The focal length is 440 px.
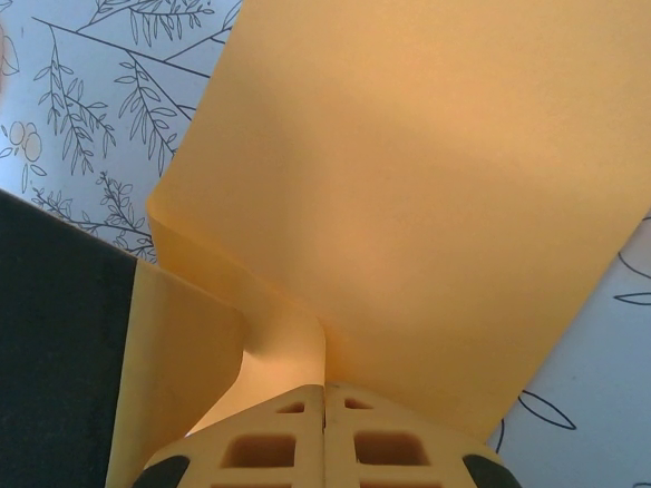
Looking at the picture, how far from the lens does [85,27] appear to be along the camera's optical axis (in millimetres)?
133

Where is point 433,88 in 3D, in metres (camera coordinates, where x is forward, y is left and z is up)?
(0.088, -0.022, 0.031)

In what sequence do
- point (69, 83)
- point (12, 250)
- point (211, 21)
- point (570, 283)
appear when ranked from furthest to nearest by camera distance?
point (69, 83) > point (211, 21) > point (570, 283) > point (12, 250)

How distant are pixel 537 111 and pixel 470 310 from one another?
3.9 cm

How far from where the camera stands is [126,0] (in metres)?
0.126

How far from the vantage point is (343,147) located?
9.6 cm

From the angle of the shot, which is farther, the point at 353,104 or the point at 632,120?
the point at 353,104

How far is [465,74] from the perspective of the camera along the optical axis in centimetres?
8.6

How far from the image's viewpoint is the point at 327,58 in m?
0.098

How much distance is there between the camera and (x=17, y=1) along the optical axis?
14.8 centimetres

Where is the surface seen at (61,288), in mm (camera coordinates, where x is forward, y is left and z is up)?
(60, 36, -6)

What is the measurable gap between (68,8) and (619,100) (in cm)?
15.3

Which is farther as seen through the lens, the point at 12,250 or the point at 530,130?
the point at 530,130

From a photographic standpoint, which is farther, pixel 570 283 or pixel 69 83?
pixel 69 83

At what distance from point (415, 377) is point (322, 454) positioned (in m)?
0.029

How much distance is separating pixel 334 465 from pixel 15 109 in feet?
0.517

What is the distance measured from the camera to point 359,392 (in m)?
0.086

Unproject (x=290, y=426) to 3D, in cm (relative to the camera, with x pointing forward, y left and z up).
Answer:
(7.3, 0.6, -3.0)

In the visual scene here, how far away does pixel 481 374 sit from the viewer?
0.271 ft

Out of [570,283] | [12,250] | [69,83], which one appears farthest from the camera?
[69,83]

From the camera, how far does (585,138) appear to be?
0.077m
